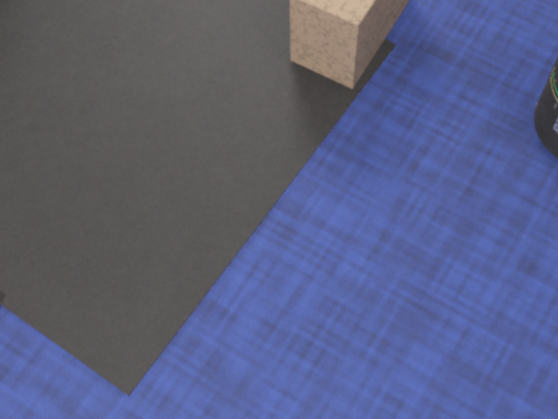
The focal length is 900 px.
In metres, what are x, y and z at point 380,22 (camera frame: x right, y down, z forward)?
(0.063, -0.117, 0.565)

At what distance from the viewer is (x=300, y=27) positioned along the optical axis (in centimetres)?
55.4

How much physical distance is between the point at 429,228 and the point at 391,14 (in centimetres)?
14.5

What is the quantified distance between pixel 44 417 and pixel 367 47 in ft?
0.96

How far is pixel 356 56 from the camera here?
1.810ft

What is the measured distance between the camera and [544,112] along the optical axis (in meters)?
0.54

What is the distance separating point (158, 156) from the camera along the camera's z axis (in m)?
0.56

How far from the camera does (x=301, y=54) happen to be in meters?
0.58

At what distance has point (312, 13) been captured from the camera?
53.5 cm

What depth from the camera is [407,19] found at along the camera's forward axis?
0.61 m

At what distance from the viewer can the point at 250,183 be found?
553mm

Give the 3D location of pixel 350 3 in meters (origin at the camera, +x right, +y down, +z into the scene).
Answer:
(0.042, -0.121, 0.528)

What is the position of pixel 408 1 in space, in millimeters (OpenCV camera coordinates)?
(87, -140, 609)

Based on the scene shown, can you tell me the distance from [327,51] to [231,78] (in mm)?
68

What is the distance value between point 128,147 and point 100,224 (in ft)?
0.18

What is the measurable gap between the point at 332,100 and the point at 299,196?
7.1 cm

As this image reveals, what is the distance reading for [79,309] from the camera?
519mm
